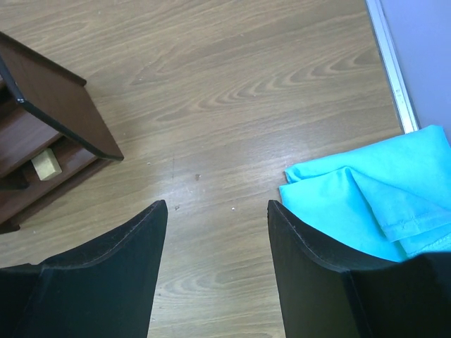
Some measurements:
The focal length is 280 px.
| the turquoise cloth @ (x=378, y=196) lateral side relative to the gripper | Right. |
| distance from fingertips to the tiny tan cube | 26 centimetres. |
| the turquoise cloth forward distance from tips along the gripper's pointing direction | 8 centimetres. |
